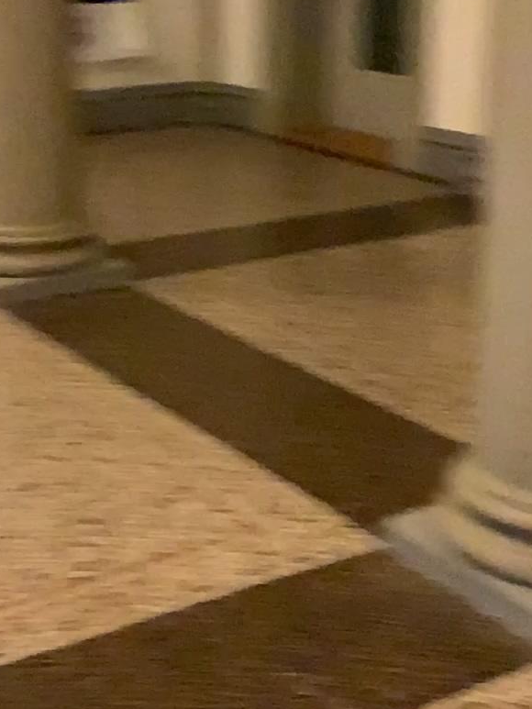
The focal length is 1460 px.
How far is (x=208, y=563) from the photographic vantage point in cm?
316

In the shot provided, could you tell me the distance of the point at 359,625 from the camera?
115 inches

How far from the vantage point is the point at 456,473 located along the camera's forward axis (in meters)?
3.34

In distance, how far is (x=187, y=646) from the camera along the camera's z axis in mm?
2839

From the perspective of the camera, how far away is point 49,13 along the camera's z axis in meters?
4.84

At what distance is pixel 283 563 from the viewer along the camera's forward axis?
10.4ft
